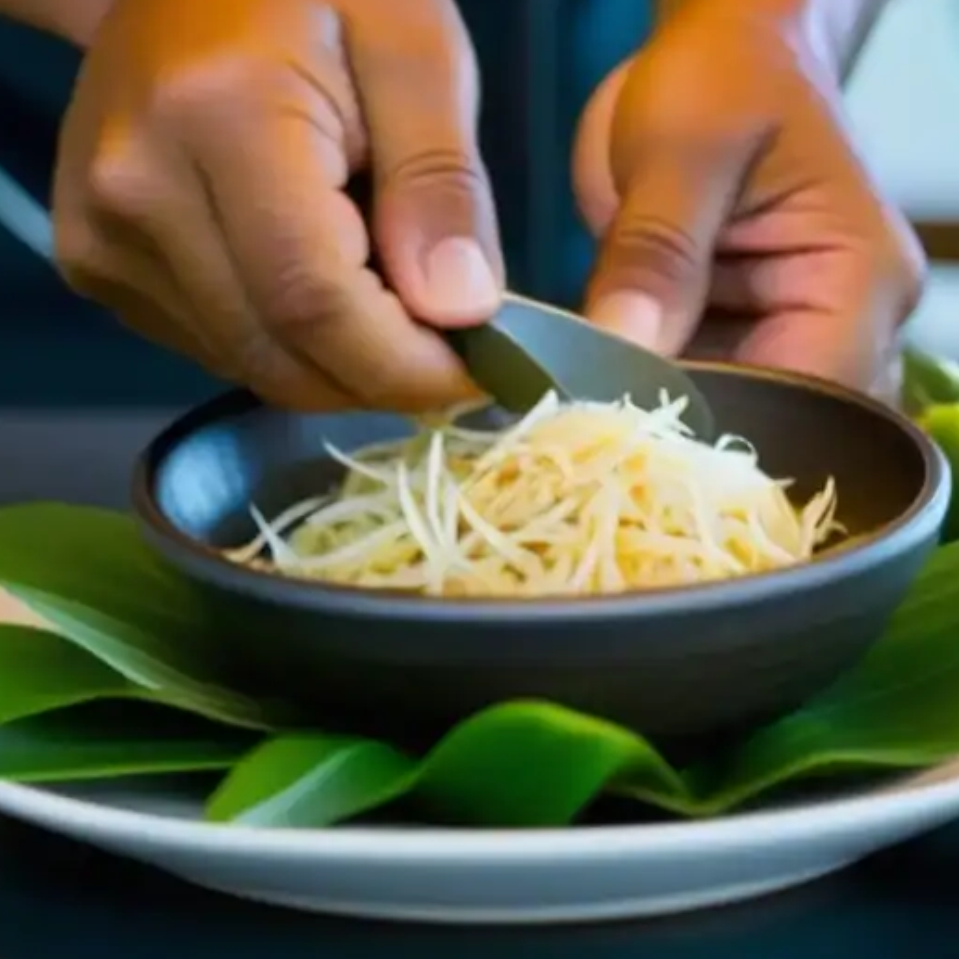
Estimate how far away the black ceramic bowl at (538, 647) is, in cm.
59.1
